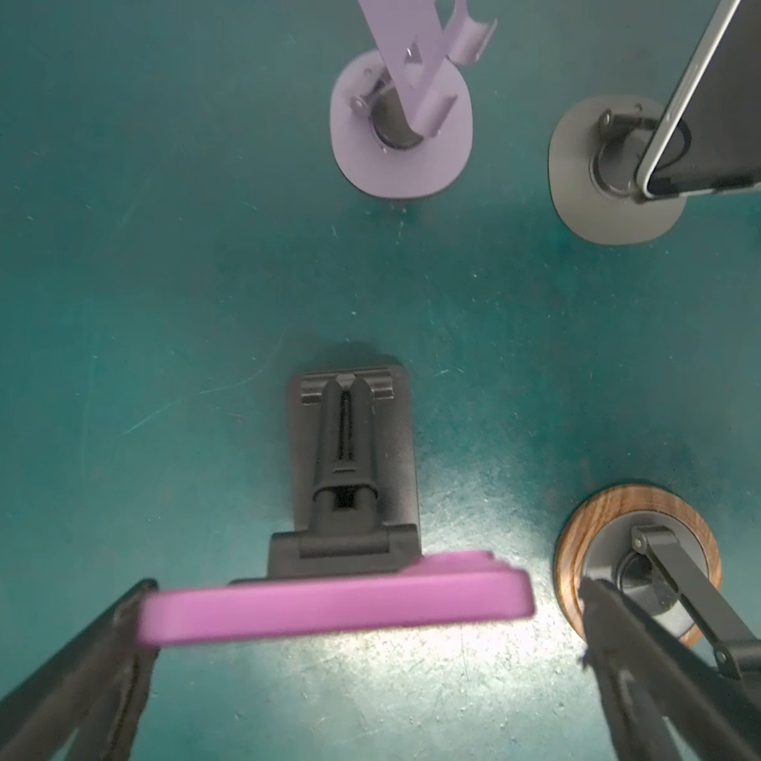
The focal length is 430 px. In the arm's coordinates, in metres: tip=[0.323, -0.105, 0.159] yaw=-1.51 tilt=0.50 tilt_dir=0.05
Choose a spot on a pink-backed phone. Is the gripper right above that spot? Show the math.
Pink-backed phone: at (460, 588)
Going straight down, the gripper lands at: (365, 542)
Error right in the picture ~ 0.016 m
Error up in the picture ~ 0.015 m (measured in the arm's xy plane; from this camera angle, the point appears below the landing spot)
Picture right, in the arm's axes = (cos(yaw), sin(yaw)) = (cos(-1.51), sin(-1.51)) = (0.061, -0.998)
Picture up, in the arm's axes = (-sin(yaw), cos(yaw)) = (0.998, 0.061)
Move = error right * picture right + error up * picture up = 0.016 * (0.061, -0.998) + 0.015 * (0.998, 0.061) = (0.016, -0.015) m
Target = tip + move = (0.323, -0.105) + (0.016, -0.015) = (0.339, -0.120) m
Distance to move = sqrt(0.016**2 + (-0.015)**2) = 0.022 m
Lined up (within 0.02 m)? 0.022 >= 0.02, so no
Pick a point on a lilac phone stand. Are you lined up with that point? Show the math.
Lilac phone stand: at (383, 133)
Going straight down, the gripper lands at: (365, 542)
Error right in the picture ~ 0.011 m
Error up in the picture ~ 0.181 m
Picture right, in the arm's axes = (cos(yaw), sin(yaw)) = (cos(-1.51), sin(-1.51)) = (0.061, -0.998)
Picture up, in the arm's axes = (-sin(yaw), cos(yaw)) = (0.998, 0.061)
Move = error right * picture right + error up * picture up = 0.011 * (0.061, -0.998) + 0.181 * (0.998, 0.061) = (0.181, 0.000) m
Target = tip + move = (0.323, -0.105) + (0.181, 0.000) = (0.504, -0.105) m
Distance to move = sqrt(0.181**2 + 0.000**2) = 0.181 m
Lined up (within 0.02 m)? 0.181 >= 0.02, so no
